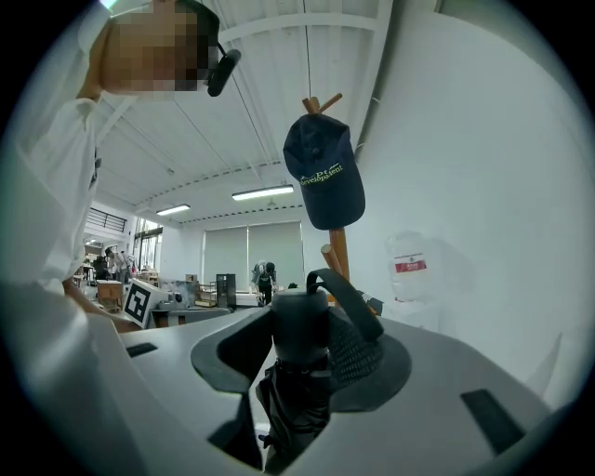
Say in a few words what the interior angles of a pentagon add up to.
540 degrees in total
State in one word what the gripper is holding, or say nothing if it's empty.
Nothing
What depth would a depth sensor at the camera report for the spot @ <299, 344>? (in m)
0.09m
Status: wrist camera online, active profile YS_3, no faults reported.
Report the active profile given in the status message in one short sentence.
The active profile is YS_3.
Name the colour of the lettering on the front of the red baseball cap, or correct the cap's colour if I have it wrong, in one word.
Navy
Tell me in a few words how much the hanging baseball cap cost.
Can't tell from the photo
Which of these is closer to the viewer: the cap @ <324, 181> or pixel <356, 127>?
the cap @ <324, 181>
